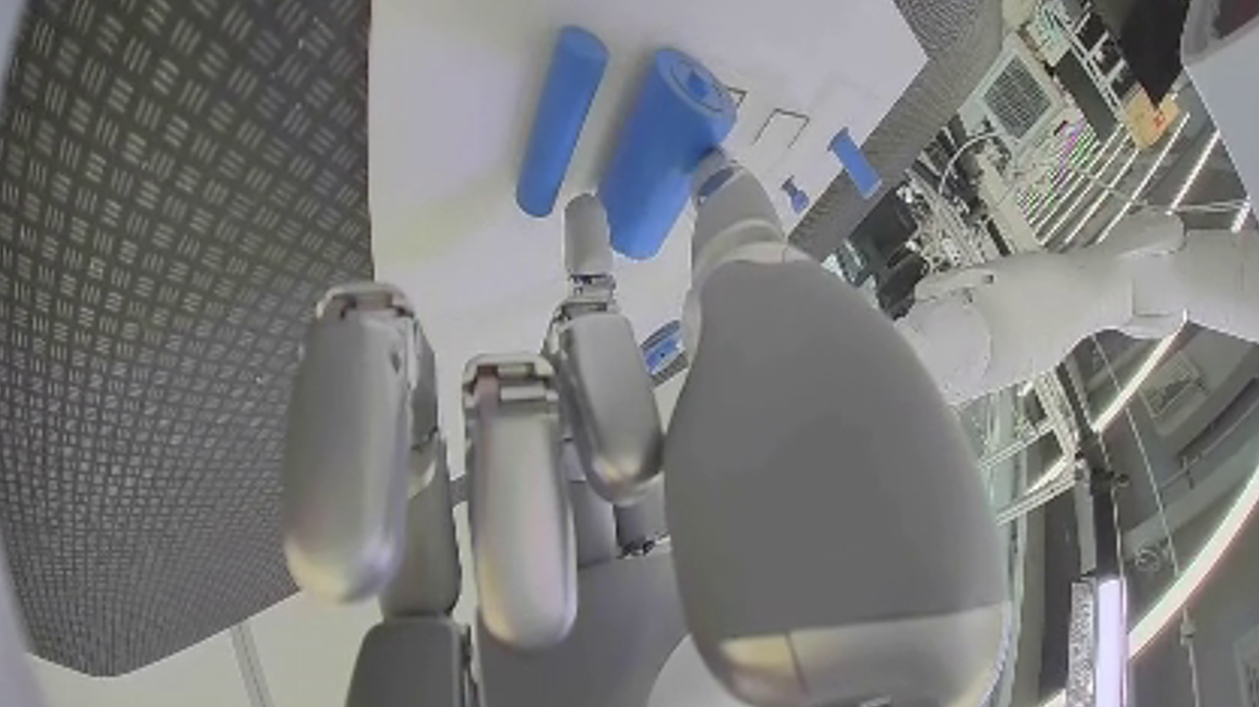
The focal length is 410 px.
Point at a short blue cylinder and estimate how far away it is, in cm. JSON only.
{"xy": [578, 61], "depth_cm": 9.6}
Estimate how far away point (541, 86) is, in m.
0.110
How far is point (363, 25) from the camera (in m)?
0.068
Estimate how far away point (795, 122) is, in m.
0.183
